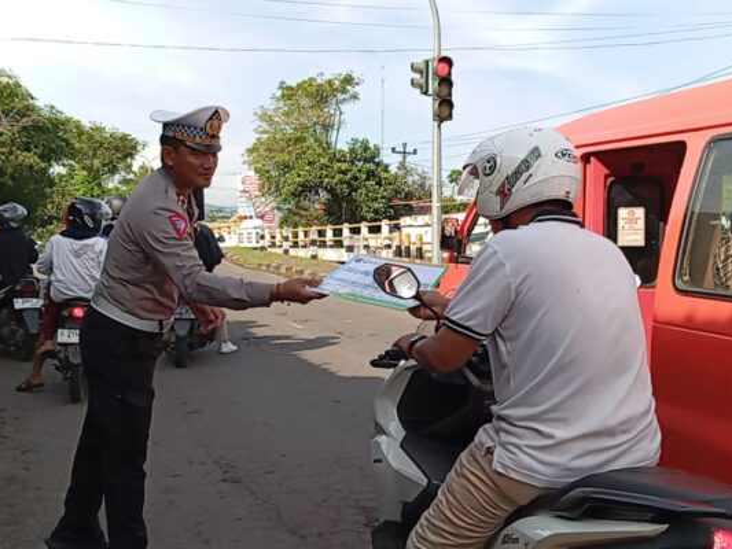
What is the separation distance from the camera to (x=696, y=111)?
3.31 metres

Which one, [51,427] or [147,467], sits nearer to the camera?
[147,467]

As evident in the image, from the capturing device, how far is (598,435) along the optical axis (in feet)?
6.74

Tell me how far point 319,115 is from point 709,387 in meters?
38.6

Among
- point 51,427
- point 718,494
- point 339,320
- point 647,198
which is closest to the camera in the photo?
point 718,494

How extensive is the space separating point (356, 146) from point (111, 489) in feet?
88.8

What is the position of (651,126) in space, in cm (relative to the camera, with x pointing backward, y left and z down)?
(-355, -124, -64)

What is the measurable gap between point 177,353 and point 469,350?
6677 mm

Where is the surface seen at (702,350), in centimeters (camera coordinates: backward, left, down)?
(-303, -125, 28)

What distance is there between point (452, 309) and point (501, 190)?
0.38 metres

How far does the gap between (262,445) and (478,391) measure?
9.64 ft

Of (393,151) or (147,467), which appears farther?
(393,151)

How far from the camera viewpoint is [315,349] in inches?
373

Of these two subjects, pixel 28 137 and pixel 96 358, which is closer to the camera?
pixel 96 358

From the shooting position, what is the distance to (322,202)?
30426mm

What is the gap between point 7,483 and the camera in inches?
187

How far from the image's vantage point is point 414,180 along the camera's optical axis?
142 ft

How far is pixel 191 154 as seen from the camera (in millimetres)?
3212

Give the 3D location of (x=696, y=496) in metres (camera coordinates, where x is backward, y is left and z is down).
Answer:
(-1.79, -0.72, 0.49)

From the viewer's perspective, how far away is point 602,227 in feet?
14.4

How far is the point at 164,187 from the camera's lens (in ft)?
10.5

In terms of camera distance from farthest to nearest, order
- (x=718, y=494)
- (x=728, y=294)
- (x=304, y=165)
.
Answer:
(x=304, y=165) → (x=728, y=294) → (x=718, y=494)

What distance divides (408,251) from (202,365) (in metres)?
13.4
